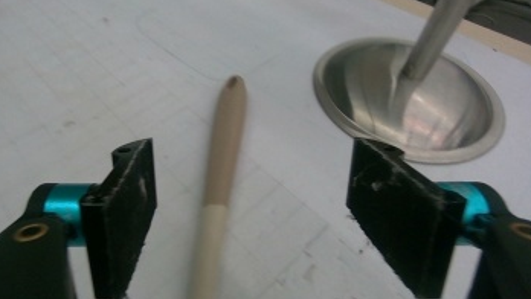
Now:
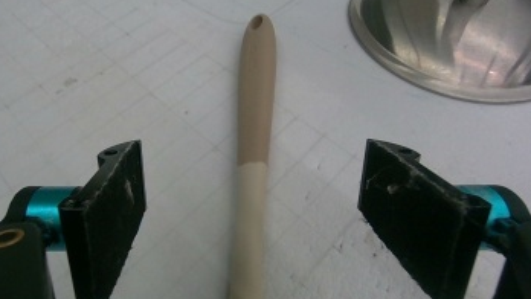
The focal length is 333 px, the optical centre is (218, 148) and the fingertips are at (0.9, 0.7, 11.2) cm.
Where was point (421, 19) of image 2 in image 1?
[377, 87]
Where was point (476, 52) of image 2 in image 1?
[422, 118]
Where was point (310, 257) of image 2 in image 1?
[256, 288]
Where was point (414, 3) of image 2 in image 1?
[372, 73]
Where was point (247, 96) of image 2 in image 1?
[217, 147]
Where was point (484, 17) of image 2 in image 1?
[428, 88]
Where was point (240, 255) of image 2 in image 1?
[195, 285]
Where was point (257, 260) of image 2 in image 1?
[211, 289]
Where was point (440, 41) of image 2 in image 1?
[391, 108]
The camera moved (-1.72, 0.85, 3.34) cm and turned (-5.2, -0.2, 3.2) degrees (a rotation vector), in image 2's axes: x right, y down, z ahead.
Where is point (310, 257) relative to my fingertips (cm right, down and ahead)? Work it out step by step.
In image 1: (256, 288)
Lens distortion: small
With the camera's turn undone = (256, 288) rotated by (5.2, 0.2, -3.2) degrees = (263, 251)
Disparity in x = 263 - 310 = -47 px
Pixels from centre = 263 - 218 = 45 px
Depth = (focal length * move right - pixels from centre * move ahead) / disparity = (333 * (-1.72) - 45 * 3.34) / (-47) = (-572.76 - 150.3) / (-47) = -723.06 / (-47) = 15.4 cm
Right of the camera = (x - centre x) * depth / focal length = (310 - 218) * 15.4 / 333 = 4.3 cm
Down from the camera = (y - centre y) * depth / focal length = (257 - 148) * 15.4 / 333 = 5.0 cm
Offset = (right, down, depth) - fingertips = (4.3, 5.0, 15.4) - (0.9, 0.7, 11.2) = (3.4, 4.3, 4.2) cm
Would the fingertips close on that exact spot? no
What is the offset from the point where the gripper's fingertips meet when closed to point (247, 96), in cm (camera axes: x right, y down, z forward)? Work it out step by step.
In image 1: (217, 147)
Lens distortion: small
With the camera's turn undone = (217, 147) rotated by (5.2, 0.2, -3.2) degrees = (217, 117)
Disparity in x = 217 - 247 = -30 px
Pixels from centre = 217 - 218 = -1 px
Depth = (focal length * move right - pixels from centre * move ahead) / disparity = (333 * (-1.72) - (-1) * 3.34) / (-30) = (-572.76 - (-3.34)) / (-30) = -569.42 / (-30) = 19.0 cm
Right of the camera = (x - centre x) * depth / focal length = (247 - 218) * 19.0 / 333 = 1.7 cm
Down from the camera = (y - centre y) * depth / focal length = (96 - 148) * 19.0 / 333 = -3.0 cm
Offset = (right, down, depth) - fingertips = (1.7, -3.0, 19.0) - (0.9, 0.7, 11.2) = (0.8, -3.7, 7.8) cm
Would the fingertips close on that exact spot? no
